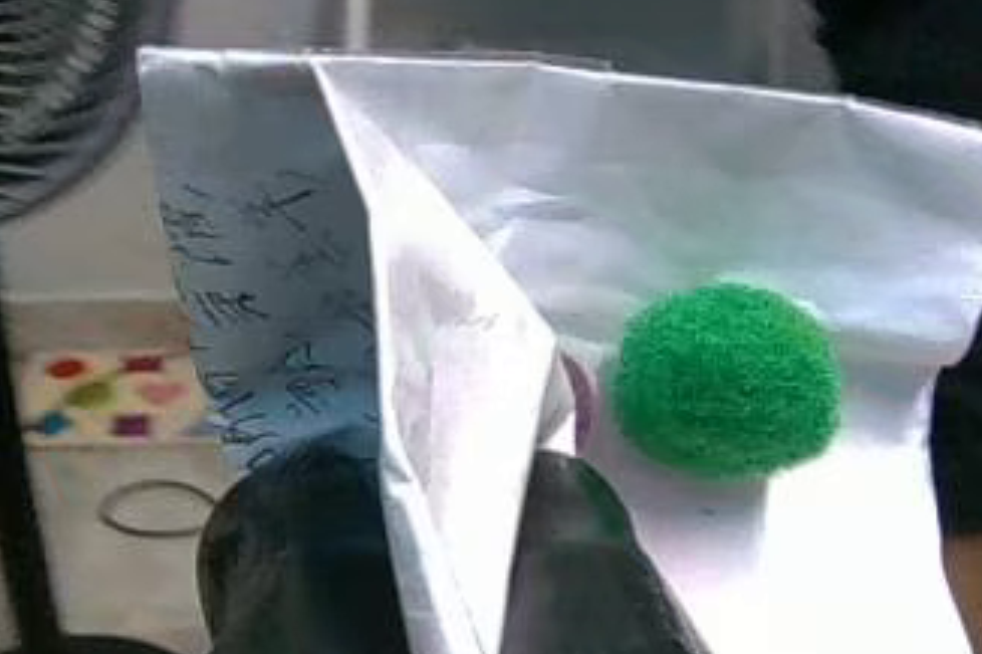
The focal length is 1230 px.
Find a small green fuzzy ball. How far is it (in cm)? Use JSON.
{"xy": [730, 378], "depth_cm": 10.7}
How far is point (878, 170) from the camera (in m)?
0.11
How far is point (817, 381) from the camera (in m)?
0.11
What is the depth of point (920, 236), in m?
0.11
